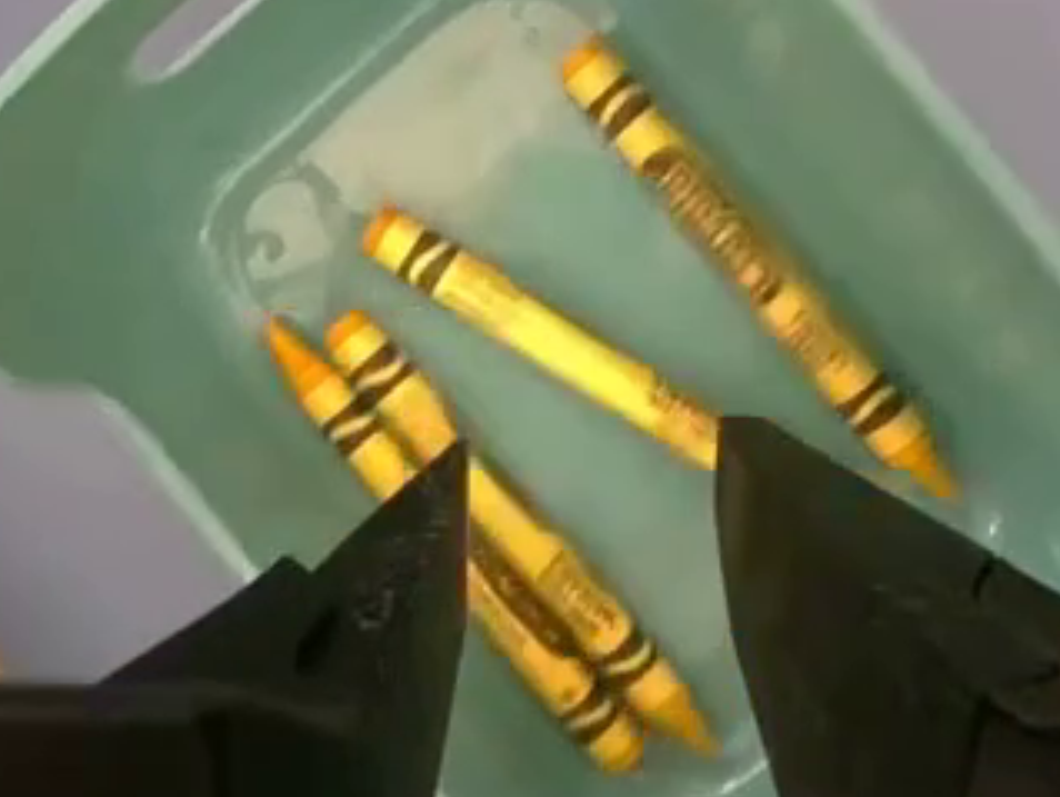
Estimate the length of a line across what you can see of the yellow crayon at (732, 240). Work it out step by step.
Actual span ≈ 8.9 cm
Endpoints: (575, 55), (948, 495)
Span in the image = √((948 − 575)² + (495 − 55)²) = 577 px
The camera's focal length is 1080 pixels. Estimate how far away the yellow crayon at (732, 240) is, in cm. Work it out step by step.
Distance = focal length × actual span / span in the image = 1080 × 8.9 / 577 = 16.7 cm
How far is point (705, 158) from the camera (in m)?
0.171
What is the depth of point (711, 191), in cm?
16.6
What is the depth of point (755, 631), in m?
0.092
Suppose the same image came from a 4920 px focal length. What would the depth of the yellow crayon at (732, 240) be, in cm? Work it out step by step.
Distance = focal length × actual span / span in the image = 4920 × 8.9 / 577 = 75.9 cm
